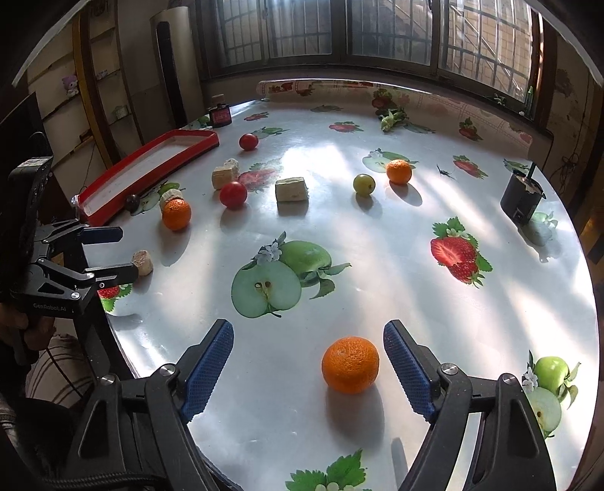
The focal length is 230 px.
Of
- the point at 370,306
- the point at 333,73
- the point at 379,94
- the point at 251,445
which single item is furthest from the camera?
the point at 333,73

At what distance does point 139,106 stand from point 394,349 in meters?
2.458

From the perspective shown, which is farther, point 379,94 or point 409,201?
point 379,94

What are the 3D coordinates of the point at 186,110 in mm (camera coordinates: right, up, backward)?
(-1078, 1326, -1546)

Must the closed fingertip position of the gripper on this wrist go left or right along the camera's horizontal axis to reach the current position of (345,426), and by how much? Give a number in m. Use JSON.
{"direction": "right", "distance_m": 0.022}

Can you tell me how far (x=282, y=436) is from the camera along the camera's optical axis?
0.372ft

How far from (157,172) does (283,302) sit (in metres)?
0.330

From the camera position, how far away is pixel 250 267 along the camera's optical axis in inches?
7.98

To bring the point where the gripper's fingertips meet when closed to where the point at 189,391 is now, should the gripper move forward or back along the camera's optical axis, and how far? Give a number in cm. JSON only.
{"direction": "back", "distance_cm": 6.6}

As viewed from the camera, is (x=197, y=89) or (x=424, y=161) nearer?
(x=424, y=161)

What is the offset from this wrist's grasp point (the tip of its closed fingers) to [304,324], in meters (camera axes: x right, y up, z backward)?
(-0.004, -0.011, -0.037)

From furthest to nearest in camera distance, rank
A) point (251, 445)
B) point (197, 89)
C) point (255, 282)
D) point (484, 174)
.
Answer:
point (197, 89) > point (484, 174) > point (255, 282) > point (251, 445)

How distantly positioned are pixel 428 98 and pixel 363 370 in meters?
0.696

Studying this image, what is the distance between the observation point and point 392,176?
275mm

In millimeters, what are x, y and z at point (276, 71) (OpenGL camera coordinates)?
(-236, 1410, -1312)

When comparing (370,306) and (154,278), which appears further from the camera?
(154,278)

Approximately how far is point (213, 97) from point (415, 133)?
505 millimetres

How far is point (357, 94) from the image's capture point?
1.823 ft

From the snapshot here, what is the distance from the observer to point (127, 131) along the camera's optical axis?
138.8cm

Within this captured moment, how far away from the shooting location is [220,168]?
0.278 meters

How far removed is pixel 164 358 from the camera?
146 mm

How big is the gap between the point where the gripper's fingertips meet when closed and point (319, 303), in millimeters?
49

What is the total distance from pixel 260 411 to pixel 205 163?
0.390 metres

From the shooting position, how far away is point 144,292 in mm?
187

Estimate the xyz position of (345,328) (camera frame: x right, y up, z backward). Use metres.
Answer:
(0.027, -0.050, -0.162)

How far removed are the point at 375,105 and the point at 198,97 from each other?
187.0 centimetres

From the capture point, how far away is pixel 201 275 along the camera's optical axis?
0.199m
